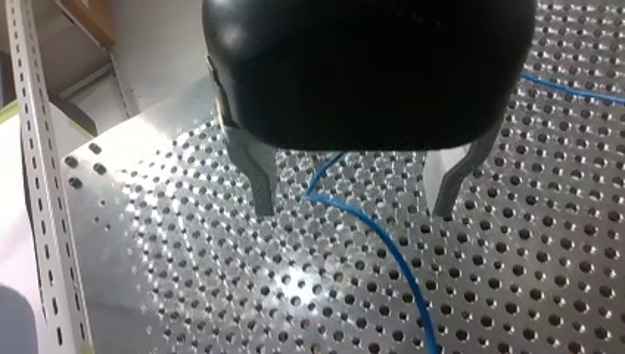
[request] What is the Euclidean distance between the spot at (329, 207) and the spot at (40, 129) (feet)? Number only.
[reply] 2.5
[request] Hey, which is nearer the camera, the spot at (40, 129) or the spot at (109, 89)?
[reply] spot at (40, 129)
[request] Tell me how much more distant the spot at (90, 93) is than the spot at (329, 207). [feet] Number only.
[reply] 3.9
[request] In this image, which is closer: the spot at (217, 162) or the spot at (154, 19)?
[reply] spot at (217, 162)
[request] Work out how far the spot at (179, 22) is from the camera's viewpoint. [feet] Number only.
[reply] 5.3
